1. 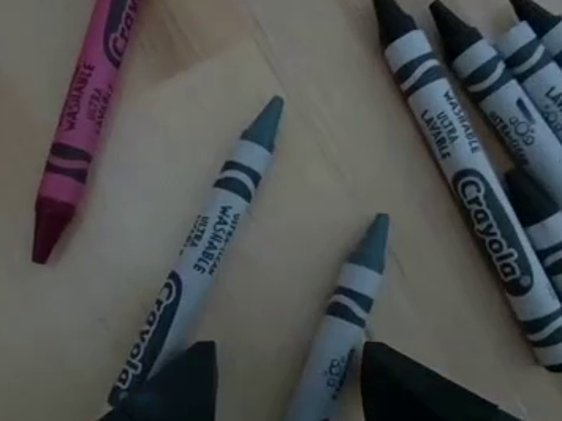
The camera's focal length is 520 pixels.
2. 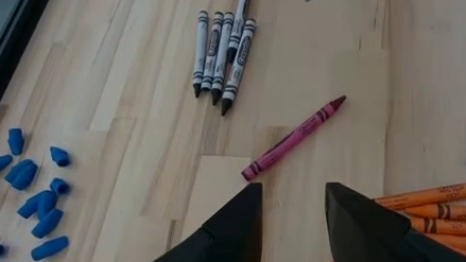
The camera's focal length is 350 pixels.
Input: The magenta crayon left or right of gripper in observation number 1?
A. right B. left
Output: B. left
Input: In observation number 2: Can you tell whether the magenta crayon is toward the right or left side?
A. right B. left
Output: A. right
